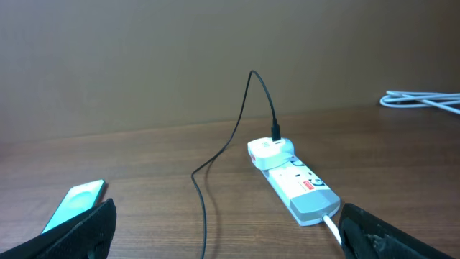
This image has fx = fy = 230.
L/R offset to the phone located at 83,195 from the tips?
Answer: Left by 26.2 cm
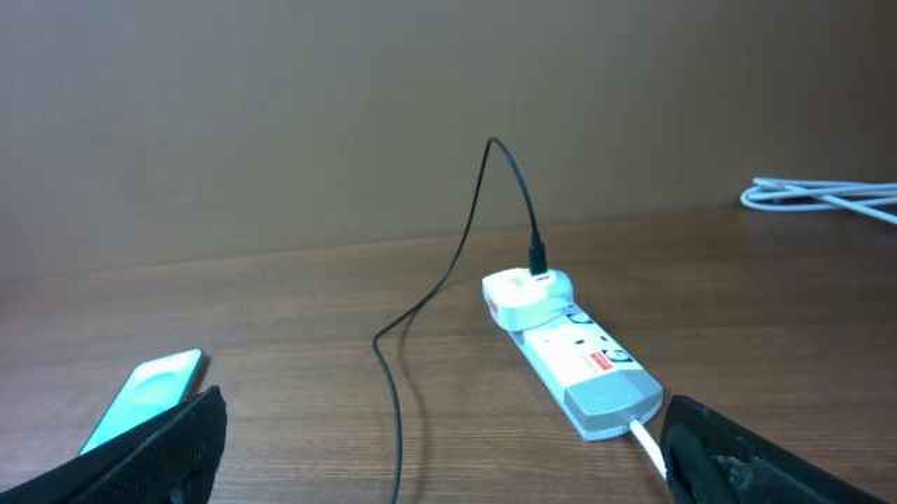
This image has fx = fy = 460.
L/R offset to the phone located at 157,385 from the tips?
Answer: Left by 26.3 cm
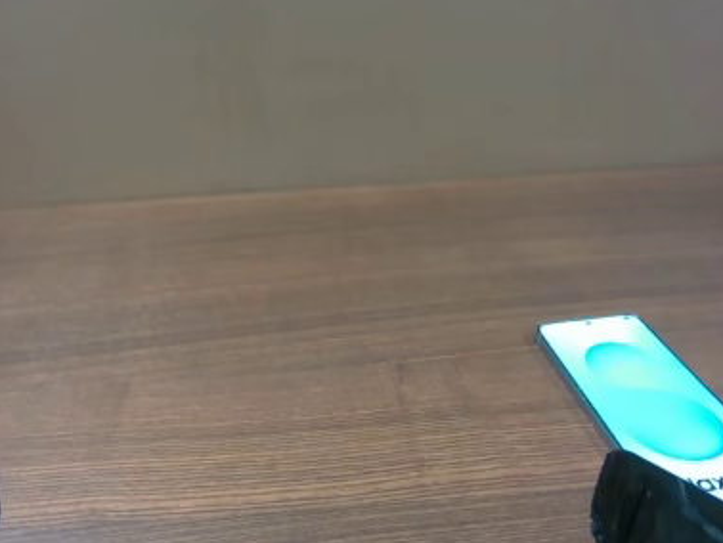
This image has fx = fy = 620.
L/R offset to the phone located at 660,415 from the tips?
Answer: Right by 18.7 cm
